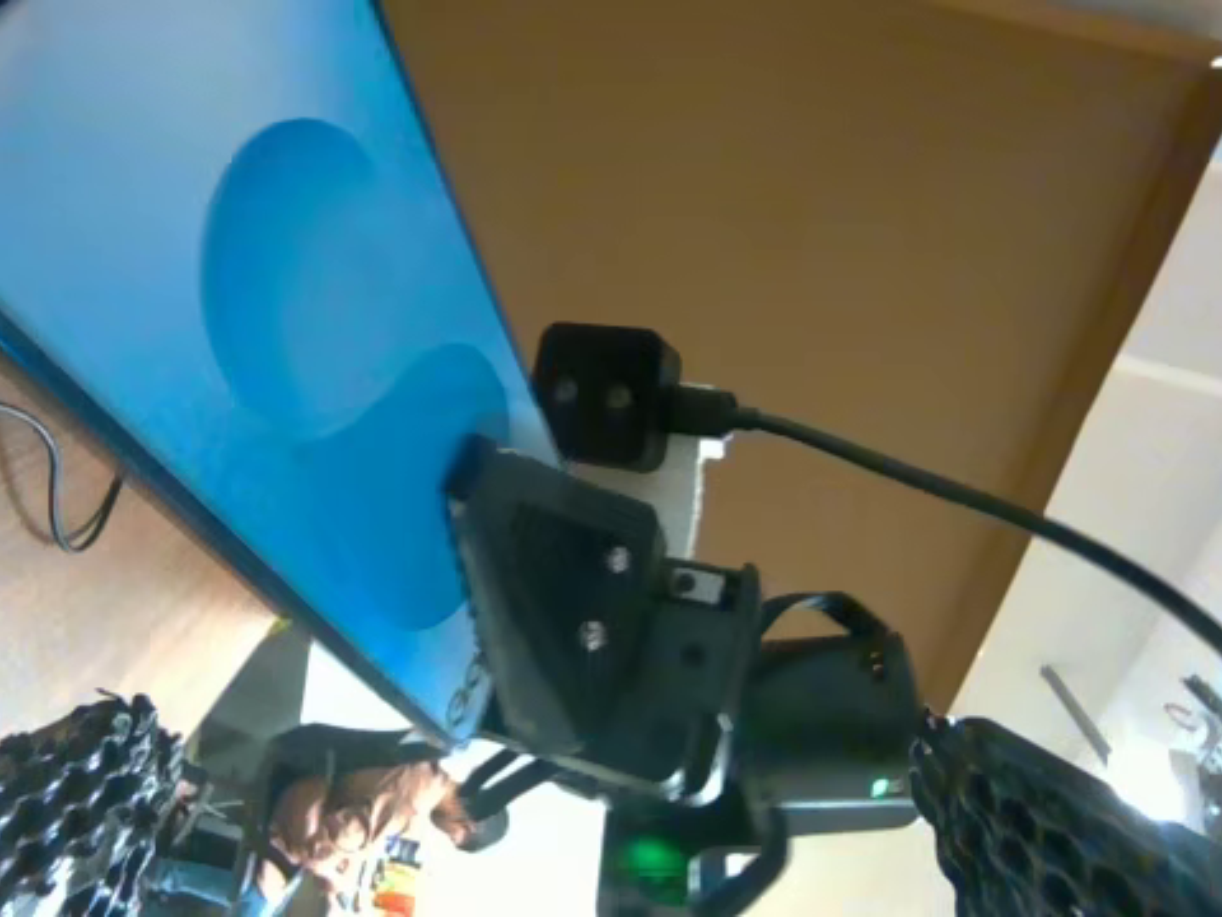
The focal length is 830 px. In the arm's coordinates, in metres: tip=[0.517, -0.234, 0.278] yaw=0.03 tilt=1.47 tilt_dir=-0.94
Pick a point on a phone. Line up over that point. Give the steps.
Phone: at (141, 174)
Going straight down, the gripper lands: left of the picture
Error right in the picture: about 0.054 m
Error up in the picture: about 0.013 m
Picture right, in the arm's axes = (cos(yaw), sin(yaw)) = (cos(0.03), sin(0.03)) = (1.000, 0.030)
Picture up, in the arm's axes = (-sin(yaw), cos(yaw)) = (-0.030, 1.000)
Move = error right * picture right + error up * picture up = 0.054 * (1.000, 0.030) + 0.013 * (-0.030, 1.000) = (0.054, 0.015) m
Target = tip + move = (0.517, -0.234) + (0.054, 0.015) = (0.571, -0.219) m
Length of the move = sqrt(0.054^2 + 0.015^2) = 0.056 m
Already lined up (within 0.02 m)? 0.056 >= 0.02, so no
